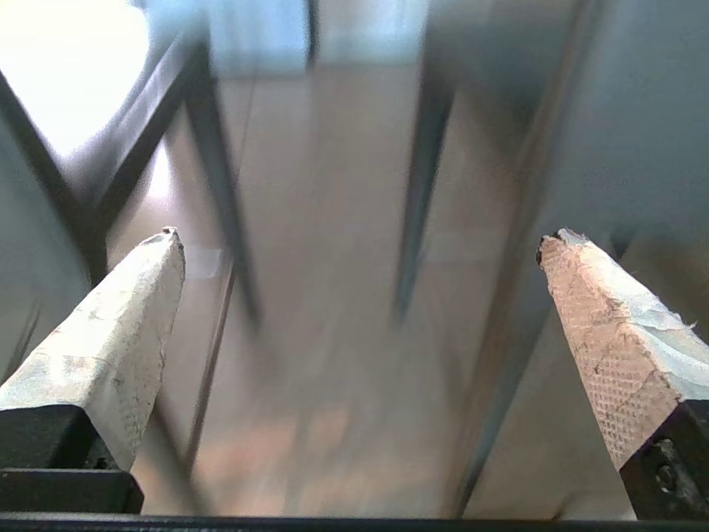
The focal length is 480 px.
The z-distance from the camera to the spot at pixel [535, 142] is 31.8 cm.
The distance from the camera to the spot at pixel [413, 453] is 76.8 cm.
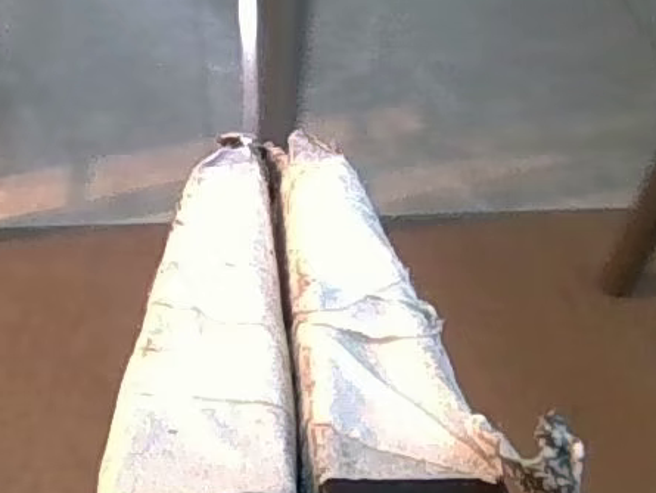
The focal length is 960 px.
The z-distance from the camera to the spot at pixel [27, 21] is 123.4 cm.
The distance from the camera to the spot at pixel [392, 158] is 112.6 cm.
